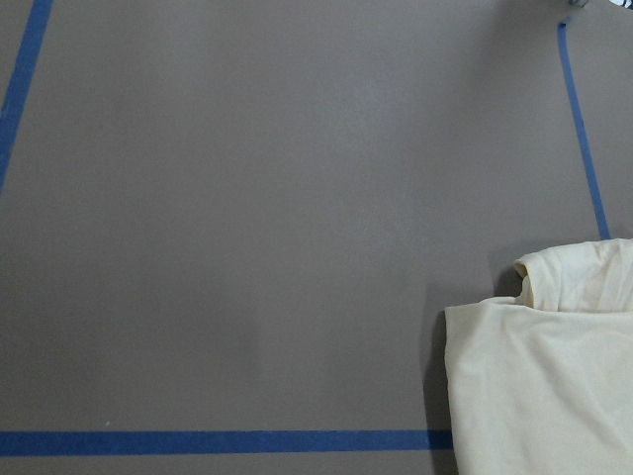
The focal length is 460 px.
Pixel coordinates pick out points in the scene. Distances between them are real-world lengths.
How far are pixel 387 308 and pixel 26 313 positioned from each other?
0.606 ft

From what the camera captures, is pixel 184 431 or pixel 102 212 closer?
pixel 184 431

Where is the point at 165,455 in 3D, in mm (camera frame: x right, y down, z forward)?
(-69, 99, 210)

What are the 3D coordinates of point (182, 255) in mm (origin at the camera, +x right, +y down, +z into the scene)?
(-71, 8, 242)

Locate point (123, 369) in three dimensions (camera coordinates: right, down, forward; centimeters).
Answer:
(-9.1, 6.1, 21.6)

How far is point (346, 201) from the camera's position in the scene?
0.934ft

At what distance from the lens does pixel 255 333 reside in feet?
0.791

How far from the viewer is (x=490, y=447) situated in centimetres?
25.3

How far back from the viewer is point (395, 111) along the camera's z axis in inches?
12.62

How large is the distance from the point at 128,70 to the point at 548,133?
308 mm

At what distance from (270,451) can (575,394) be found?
192mm

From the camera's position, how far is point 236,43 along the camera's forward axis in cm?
29.7

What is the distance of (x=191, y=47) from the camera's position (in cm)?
28.6

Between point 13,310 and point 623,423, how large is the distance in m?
0.351

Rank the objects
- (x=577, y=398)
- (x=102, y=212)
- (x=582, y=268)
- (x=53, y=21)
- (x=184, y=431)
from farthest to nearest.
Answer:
(x=582, y=268), (x=577, y=398), (x=53, y=21), (x=102, y=212), (x=184, y=431)

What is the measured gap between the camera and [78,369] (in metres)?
0.210

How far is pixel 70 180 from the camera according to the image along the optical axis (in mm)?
237

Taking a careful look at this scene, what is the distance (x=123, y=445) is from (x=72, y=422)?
0.024 meters

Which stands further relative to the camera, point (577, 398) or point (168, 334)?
point (577, 398)

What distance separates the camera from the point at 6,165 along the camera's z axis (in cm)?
22.9

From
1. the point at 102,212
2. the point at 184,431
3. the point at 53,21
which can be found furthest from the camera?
the point at 53,21

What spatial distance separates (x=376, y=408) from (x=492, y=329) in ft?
0.285

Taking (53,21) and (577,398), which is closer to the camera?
(53,21)
